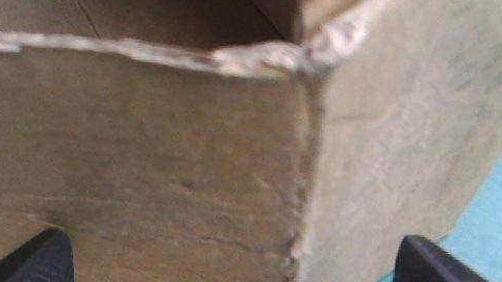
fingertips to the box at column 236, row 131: 4.5 cm.
